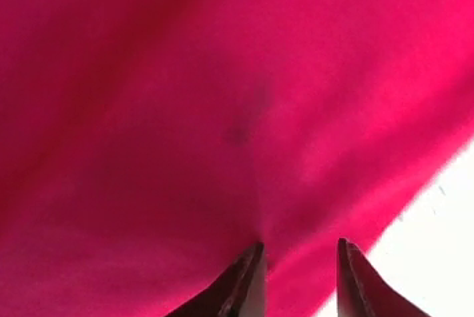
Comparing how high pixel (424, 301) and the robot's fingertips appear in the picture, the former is lower.
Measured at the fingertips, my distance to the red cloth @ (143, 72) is 7.0 cm.
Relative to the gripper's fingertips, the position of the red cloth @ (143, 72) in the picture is higher.
